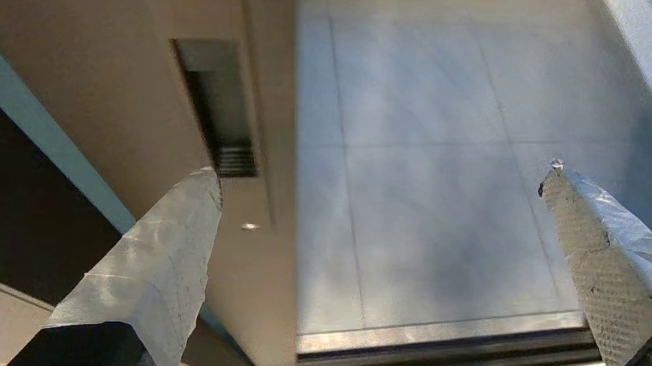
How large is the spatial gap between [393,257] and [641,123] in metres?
1.10

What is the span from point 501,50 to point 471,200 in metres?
0.69

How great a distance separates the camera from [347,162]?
1.39m

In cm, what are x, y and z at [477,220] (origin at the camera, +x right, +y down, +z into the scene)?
(48.1, 12.0, 132.2)

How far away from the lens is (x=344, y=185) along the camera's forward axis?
1349mm

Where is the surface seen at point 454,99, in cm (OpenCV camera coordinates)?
(46.6, -30.5, 153.3)

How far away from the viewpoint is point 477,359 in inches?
43.46

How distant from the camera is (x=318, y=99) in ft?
4.89

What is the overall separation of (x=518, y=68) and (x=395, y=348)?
1163 mm

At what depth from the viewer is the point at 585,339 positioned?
1146 millimetres

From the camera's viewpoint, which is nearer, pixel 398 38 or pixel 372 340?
pixel 372 340

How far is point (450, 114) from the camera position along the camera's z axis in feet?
4.93

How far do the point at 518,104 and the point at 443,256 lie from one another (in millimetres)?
681

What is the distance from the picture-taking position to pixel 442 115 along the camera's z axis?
4.910ft

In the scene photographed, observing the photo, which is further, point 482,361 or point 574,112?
point 574,112

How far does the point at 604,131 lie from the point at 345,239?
1.05 m

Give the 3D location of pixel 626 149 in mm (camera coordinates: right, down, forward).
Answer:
(1075, -122, 1463)

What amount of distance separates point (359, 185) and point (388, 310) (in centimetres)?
40.0

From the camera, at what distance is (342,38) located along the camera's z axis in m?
1.62

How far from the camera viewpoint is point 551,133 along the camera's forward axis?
149.0 cm

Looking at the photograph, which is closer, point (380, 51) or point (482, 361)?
point (482, 361)
